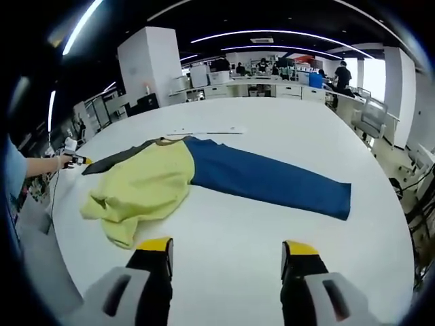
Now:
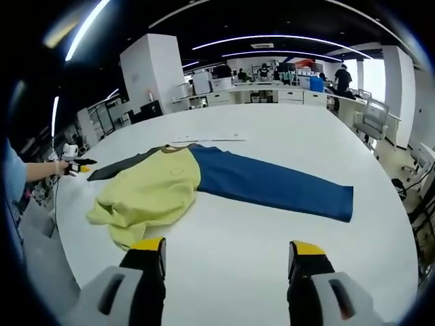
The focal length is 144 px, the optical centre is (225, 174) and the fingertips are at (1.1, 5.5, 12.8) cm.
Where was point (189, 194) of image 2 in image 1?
[183, 188]
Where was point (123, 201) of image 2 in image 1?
[116, 195]
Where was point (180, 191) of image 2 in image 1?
[173, 184]
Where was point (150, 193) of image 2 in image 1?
[144, 187]
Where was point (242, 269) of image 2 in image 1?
[237, 267]
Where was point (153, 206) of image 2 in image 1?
[146, 200]
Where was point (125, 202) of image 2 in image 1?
[118, 196]
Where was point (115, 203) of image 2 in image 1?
[108, 197]
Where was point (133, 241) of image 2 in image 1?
[124, 236]
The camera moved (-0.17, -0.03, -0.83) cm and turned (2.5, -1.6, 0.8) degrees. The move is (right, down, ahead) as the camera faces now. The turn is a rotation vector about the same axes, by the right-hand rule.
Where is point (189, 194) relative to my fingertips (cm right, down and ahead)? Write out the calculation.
Match in image 1: (183, 188)
Lens distortion: small
Corrected for the turn = (183, 188) rotated by (-2.5, 1.6, -0.8) degrees = (187, 195)
Shift in x = 187 − 189 = -2 px, too small to triangulate
Estimated depth ≈ 26.4 cm
Right of the camera ≈ -6.7 cm
Down from the camera ≈ 3.8 cm
Offset = (right, down, depth) − fingertips = (-6.7, 3.8, 26.4) − (1.1, 5.5, 12.8) = (-7.8, -1.7, 13.6) cm
Between the fingers? no
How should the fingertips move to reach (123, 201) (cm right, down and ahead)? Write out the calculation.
Match in image 1: (116, 195)
Lens distortion: too large to triangulate
Estimated depth ≈ 22.4 cm
Right of the camera ≈ -19.8 cm
Down from the camera ≈ 5.2 cm
Offset = (right, down, depth) − fingertips = (-19.8, 5.2, 22.4) − (1.1, 5.5, 12.8) = (-20.9, -0.3, 9.6) cm
Between the fingers? no
